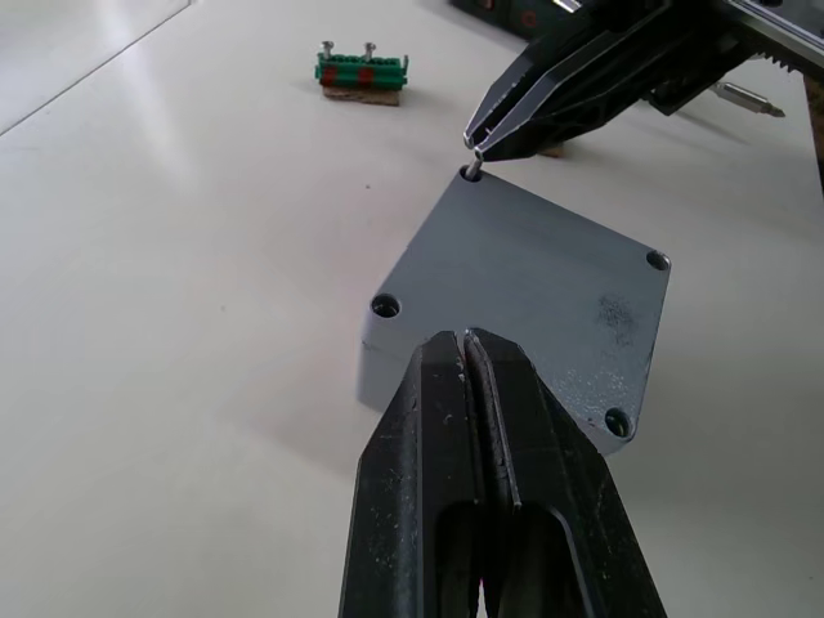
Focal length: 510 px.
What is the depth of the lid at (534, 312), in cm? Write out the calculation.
True span ~ 8.2 cm
Endpoints: (384, 281), (654, 338)
Apparent span = sqrt((654 - 384)**2 + (338 - 281)**2) = 276 px
Depth = focal length * true span / apparent span = 510 * 8.2 / 276 = 15.2 cm
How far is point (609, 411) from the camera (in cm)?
13.1
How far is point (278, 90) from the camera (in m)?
0.275
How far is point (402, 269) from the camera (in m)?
0.145
